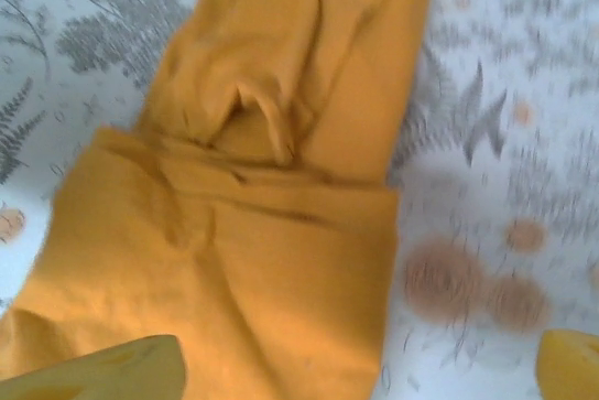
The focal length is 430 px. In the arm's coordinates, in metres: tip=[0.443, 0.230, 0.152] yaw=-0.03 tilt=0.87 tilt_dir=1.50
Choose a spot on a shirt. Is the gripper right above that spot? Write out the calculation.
Shirt: pixel (254, 246)
Where the gripper would land: (347, 370)
Error right in the picture ≈ -0.043 m
Error up in the picture ≈ 0.054 m
Picture right, in the arm's axes = (cos(yaw), sin(yaw)) = (cos(-0.03), sin(-0.03)) = (1.000, -0.030)
Picture up, in the arm's axes = (-sin(yaw), cos(yaw)) = (0.030, 1.000)
Move = error right × picture right + error up × picture up = -0.043 × (1.000, -0.030) + 0.054 × (0.030, 1.000) = (-0.041, 0.055) m
New position = tip + move = (0.443, 0.230) + (-0.041, 0.055) = (0.402, 0.285) m
Length of the move = √((-0.041)² + 0.055²) = 0.069 m
Lined up (within 0.02 m)? 0.069 ≥ 0.02, so no
